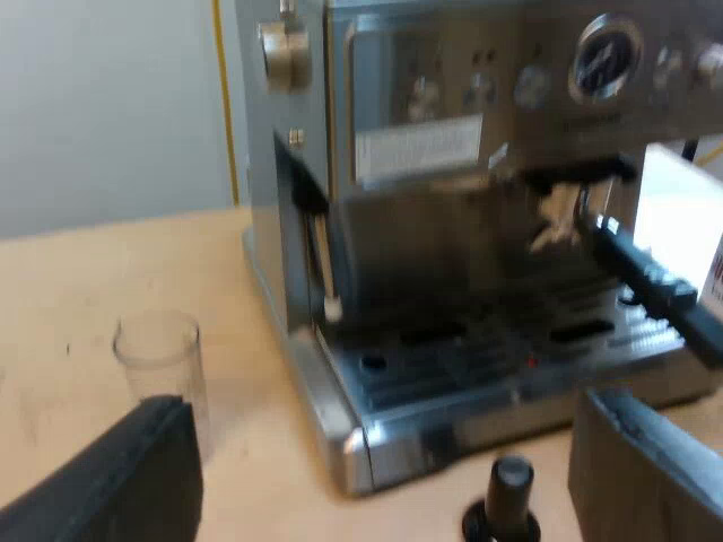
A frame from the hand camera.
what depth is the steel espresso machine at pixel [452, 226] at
525 mm
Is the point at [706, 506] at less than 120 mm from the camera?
yes
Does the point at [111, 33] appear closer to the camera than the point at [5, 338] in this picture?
no
